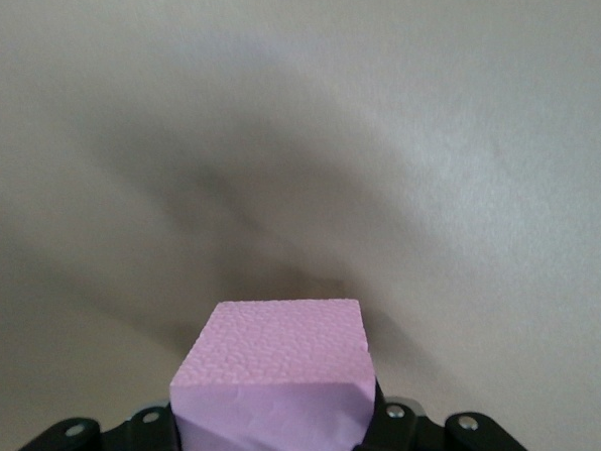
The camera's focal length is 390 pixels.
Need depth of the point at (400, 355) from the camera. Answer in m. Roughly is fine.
0.18 m
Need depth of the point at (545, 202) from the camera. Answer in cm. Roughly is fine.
16 cm
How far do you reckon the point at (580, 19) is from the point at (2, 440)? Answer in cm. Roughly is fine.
36 cm
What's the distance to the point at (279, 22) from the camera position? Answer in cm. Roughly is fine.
17 cm
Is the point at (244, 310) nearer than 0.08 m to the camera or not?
nope
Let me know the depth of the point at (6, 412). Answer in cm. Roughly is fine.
23 cm
